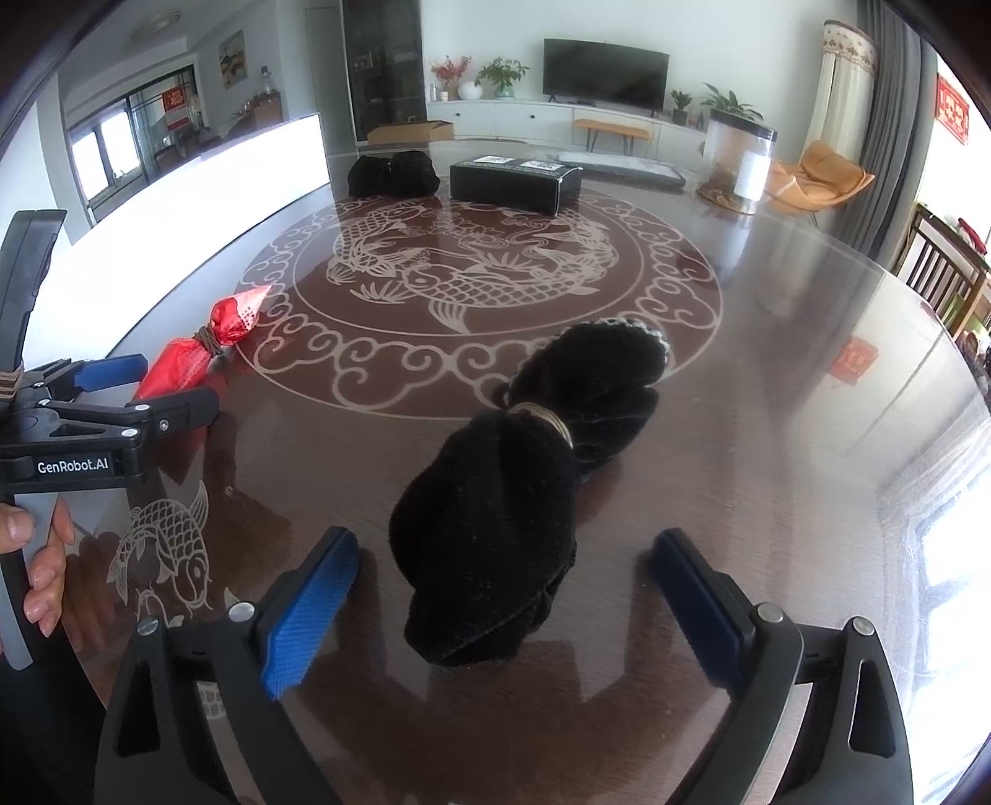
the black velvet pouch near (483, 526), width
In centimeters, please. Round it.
Close to 3 cm.
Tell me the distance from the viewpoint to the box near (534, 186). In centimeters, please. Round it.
Its depth is about 26 cm.
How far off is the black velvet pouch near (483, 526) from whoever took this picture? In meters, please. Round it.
0.07 m.
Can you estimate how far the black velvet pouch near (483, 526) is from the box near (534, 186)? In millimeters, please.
Just about 280 mm.
